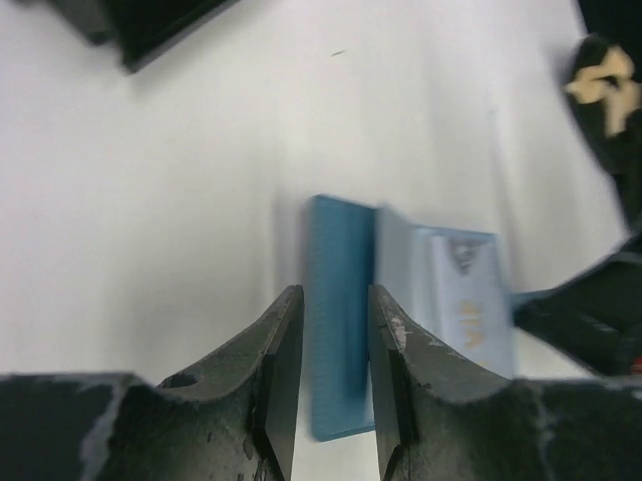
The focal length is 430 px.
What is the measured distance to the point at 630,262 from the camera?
196 millimetres

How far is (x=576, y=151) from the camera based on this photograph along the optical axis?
37.2cm

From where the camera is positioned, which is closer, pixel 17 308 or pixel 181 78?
pixel 17 308

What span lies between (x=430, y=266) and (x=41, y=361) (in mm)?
179

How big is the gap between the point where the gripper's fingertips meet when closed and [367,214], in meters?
0.074

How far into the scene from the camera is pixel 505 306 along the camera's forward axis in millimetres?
256

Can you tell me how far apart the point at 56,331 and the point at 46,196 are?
0.050 metres

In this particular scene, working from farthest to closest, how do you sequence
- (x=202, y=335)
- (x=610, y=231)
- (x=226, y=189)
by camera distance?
1. (x=610, y=231)
2. (x=226, y=189)
3. (x=202, y=335)

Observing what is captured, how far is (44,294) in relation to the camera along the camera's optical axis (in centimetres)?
15.8

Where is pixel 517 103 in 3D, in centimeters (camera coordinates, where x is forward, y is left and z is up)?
(34.2, -15.9, 11.1)

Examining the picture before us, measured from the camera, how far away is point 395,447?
77mm

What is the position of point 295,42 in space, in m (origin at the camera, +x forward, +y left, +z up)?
(0.241, 0.014, 0.110)

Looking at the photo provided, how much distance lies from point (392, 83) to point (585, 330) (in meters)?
0.182

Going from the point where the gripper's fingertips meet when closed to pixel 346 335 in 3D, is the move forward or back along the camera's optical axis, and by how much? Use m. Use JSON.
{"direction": "forward", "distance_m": 0.042}

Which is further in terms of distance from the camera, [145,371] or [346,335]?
[346,335]

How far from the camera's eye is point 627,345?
191mm

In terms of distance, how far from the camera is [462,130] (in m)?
0.298

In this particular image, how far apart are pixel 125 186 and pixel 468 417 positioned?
17.2cm

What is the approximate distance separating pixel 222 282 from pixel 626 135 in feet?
1.305

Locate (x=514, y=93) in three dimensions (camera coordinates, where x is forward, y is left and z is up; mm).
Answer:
(343, -157, 119)

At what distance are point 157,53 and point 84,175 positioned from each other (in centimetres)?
5.9

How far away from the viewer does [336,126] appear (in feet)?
0.796

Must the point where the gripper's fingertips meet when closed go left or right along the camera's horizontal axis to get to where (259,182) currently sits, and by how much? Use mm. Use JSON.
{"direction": "left", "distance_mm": 35}

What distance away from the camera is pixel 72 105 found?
177mm

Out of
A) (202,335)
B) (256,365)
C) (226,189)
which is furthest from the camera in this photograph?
(226,189)

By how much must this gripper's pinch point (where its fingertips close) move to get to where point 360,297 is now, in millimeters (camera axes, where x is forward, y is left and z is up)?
(51, -13, -7)

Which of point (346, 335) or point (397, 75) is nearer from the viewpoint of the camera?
point (346, 335)
